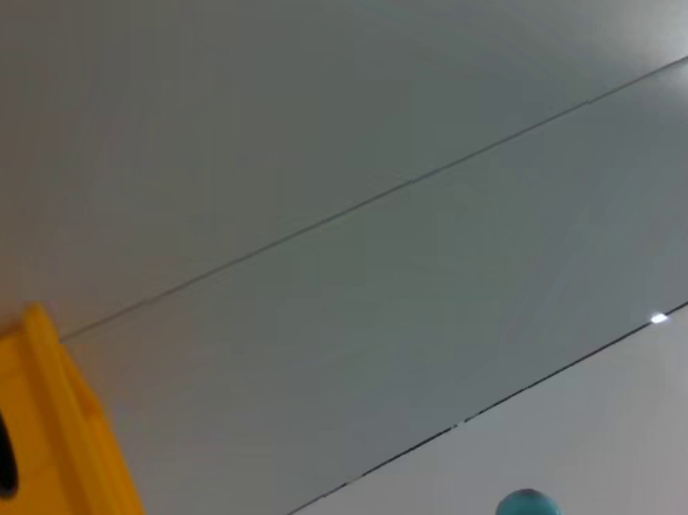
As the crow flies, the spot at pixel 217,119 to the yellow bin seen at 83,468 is 0.189 metres.
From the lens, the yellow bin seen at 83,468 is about 0.411 metres away.
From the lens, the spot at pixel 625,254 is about 0.787 metres away.
